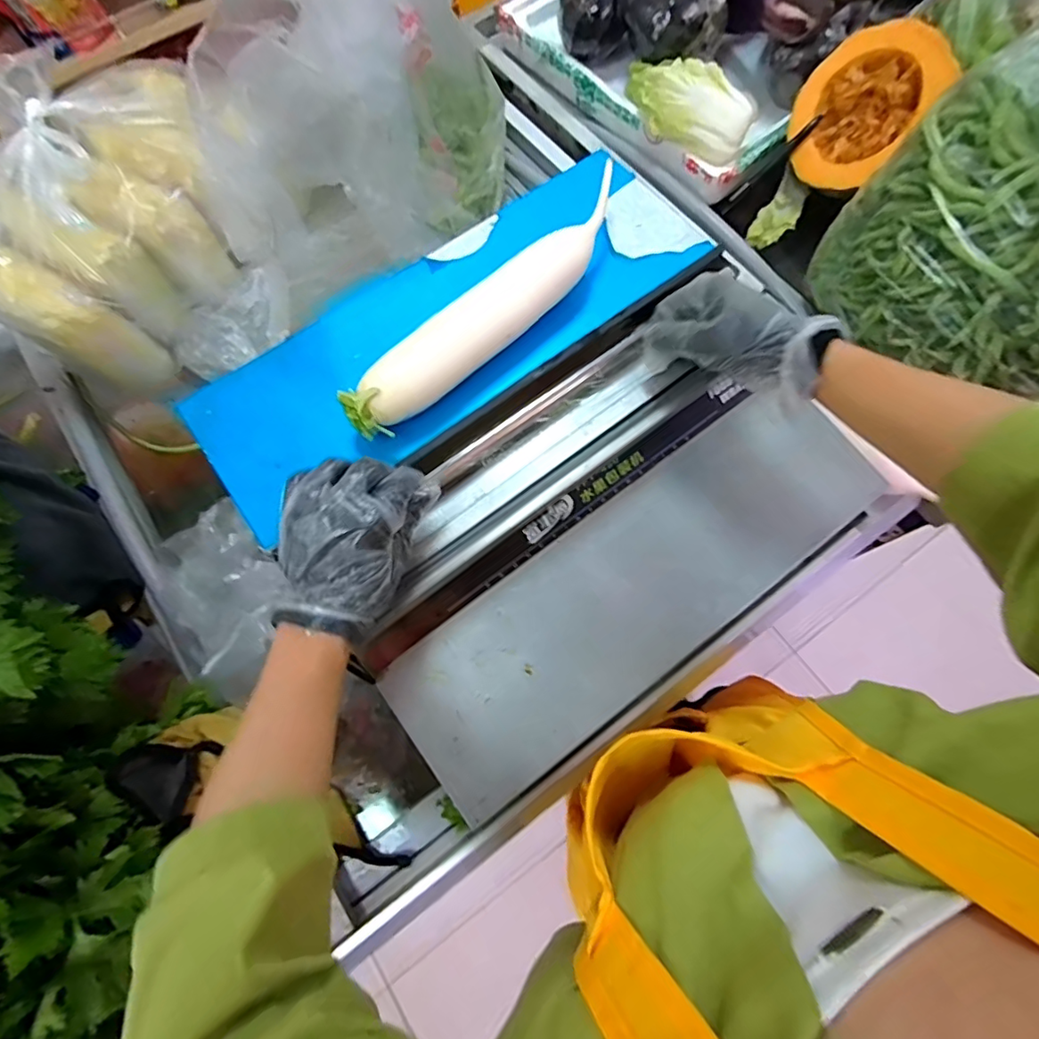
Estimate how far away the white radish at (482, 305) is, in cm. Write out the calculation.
Edge pixels: (353, 428), (607, 207)
Physical size: about 29.0 cm
Size in pixels = sqrt((607 - 353)^2 + (428 - 207)^2) = 337 px
Focal length: about 540 px
Depth = focal length * physical size / size in pixels = 540 * 29.0 / 337 = 46.5 cm
